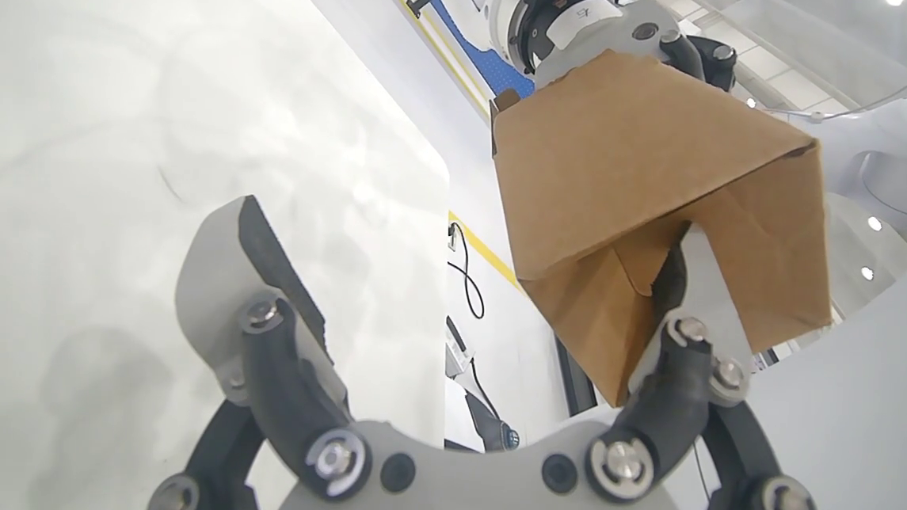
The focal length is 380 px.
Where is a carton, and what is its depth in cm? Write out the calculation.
Pixel: (649, 176)
Endpoints: (515, 264), (820, 150)
Size in pixels = √((820 − 515)² + (264 − 150)²) = 326 px
Real size ≈ 8.1 cm
Distance = focal length × real size / size in pixels = 380 × 8.1 / 326 = 9.4 cm
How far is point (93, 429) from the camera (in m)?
0.153
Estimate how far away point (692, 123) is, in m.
0.109
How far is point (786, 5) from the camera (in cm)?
433.1
